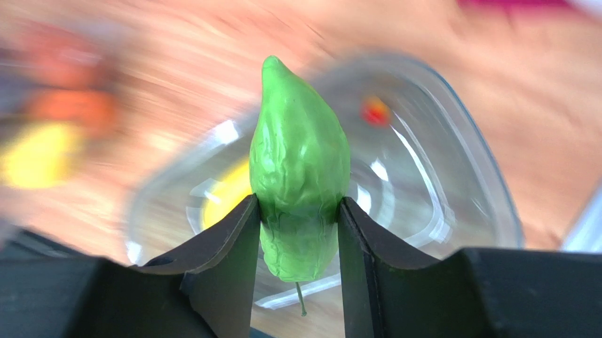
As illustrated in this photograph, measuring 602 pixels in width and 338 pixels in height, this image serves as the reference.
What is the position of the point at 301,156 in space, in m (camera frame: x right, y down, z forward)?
(0.002, -0.005, 0.124)

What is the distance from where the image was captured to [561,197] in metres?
0.298

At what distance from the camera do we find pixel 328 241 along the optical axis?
0.151m

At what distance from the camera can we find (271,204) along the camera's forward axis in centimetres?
13.5

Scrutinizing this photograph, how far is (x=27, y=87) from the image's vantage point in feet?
1.043

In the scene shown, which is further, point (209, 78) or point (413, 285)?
point (209, 78)

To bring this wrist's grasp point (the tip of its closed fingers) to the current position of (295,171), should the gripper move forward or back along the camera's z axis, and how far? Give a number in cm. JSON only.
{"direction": "back", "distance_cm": 2.4}

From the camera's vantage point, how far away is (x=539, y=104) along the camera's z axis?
28.5cm

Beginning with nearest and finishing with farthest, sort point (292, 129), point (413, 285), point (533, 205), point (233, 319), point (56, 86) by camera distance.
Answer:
point (413, 285) → point (233, 319) → point (292, 129) → point (533, 205) → point (56, 86)

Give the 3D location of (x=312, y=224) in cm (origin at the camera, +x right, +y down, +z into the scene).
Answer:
(0.7, 2.6, 14.0)

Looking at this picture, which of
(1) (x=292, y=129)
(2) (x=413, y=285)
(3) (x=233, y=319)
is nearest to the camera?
(2) (x=413, y=285)

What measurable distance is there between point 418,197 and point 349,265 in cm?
25.3

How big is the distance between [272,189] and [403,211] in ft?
0.798

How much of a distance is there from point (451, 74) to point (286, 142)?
24.5cm

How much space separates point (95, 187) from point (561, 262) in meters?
0.488

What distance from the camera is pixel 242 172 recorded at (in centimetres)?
32.0

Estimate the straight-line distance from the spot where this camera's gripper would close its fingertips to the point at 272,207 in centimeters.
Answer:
1.8

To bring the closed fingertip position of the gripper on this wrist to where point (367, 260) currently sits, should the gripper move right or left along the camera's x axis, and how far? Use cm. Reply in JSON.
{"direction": "right", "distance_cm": 1.8}

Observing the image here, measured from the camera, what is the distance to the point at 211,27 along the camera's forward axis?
334mm

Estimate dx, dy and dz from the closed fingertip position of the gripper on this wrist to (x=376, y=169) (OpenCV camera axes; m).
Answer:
(0.086, -0.015, 0.180)

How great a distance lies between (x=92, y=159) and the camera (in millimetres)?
404

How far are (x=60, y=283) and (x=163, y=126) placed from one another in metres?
0.372

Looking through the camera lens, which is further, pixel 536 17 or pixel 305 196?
pixel 536 17

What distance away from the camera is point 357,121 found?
323 mm

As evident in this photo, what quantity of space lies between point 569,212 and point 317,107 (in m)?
0.319

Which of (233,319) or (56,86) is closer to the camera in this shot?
(233,319)

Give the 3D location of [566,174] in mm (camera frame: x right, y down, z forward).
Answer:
(263, 7, 293)
